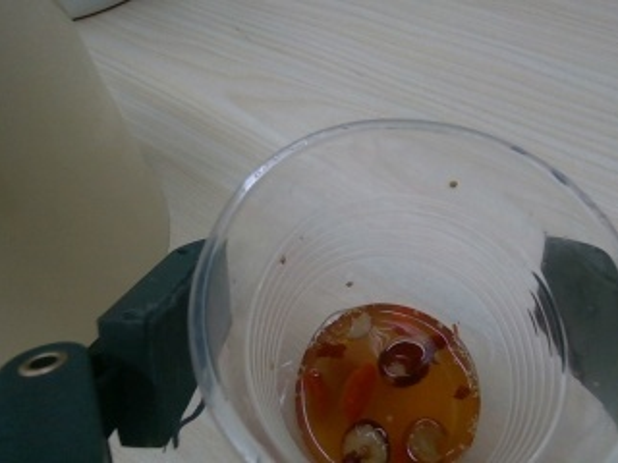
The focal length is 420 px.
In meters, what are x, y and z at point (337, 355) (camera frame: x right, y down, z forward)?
(0.007, 0.028, 0.095)

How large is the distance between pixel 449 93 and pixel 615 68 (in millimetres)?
106

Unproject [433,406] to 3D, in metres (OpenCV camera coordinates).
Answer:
(0.027, 0.038, 0.089)

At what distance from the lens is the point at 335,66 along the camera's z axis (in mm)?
256

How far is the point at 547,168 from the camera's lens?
0.641ft

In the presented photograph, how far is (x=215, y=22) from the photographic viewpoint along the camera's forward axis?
29.5cm

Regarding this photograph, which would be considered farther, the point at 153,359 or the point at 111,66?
the point at 111,66

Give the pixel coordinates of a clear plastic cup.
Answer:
(420,290)

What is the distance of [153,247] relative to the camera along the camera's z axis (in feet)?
0.586

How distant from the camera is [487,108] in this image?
223mm

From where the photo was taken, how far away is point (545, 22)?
269 millimetres

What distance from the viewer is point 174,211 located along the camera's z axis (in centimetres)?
20.0

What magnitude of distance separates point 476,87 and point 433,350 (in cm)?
19.1

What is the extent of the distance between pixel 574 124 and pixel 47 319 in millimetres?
249

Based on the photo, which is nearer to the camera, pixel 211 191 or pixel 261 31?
pixel 211 191

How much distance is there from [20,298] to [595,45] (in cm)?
32.2

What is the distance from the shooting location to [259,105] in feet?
0.785

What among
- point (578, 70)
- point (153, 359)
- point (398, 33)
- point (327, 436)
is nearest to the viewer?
point (153, 359)
